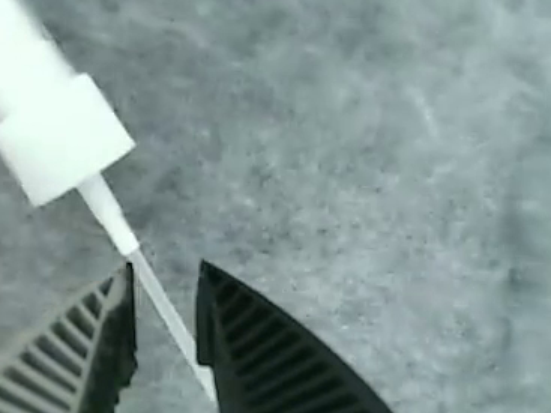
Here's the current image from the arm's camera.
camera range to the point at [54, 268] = 0.155 m.
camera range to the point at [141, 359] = 0.161 m.
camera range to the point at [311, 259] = 0.166 m.
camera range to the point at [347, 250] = 0.168 m.
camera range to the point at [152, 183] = 0.158 m.
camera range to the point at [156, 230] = 0.159 m.
